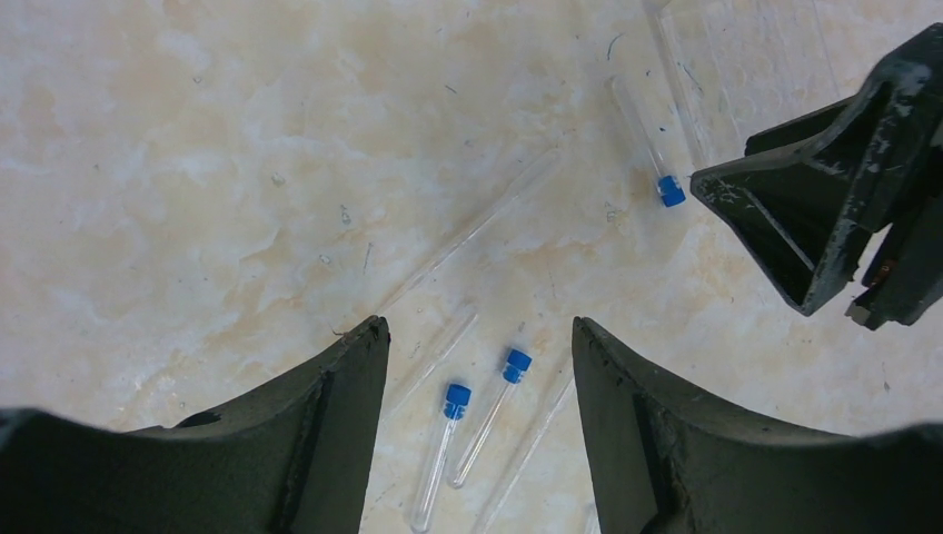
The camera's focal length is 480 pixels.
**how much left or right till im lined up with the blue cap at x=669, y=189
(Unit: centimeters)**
11.5 centimeters to the right.

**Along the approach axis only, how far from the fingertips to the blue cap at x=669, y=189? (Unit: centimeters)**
14.1 centimeters.

